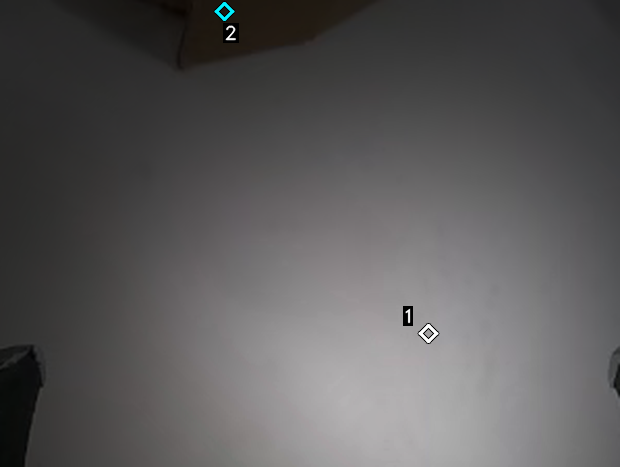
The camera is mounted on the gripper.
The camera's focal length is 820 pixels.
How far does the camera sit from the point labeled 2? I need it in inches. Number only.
7.9
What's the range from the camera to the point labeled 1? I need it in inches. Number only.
8.1
